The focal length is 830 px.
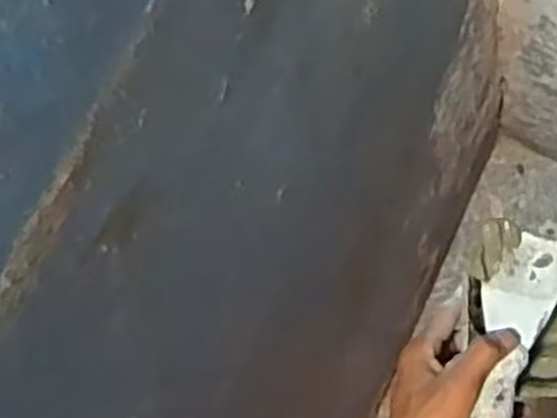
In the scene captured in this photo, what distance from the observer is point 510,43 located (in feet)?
3.492

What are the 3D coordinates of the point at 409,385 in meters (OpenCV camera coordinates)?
(0.094, 0.122, 0.596)

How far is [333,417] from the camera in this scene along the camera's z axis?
3.271 feet

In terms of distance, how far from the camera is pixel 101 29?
12.17 inches

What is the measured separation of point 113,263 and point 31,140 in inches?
3.92

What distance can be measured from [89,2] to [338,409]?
773 millimetres

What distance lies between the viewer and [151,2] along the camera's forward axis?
32.9 cm

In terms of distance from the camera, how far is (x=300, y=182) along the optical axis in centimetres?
56.9

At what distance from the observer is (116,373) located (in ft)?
1.469

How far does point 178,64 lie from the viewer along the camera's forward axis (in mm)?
368

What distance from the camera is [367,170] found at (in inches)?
28.77

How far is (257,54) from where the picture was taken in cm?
42.6

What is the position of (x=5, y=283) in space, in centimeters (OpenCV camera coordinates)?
(-9.0, 2.4, 33.0)

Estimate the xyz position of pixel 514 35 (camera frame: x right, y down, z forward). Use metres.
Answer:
(0.306, -0.226, 1.039)
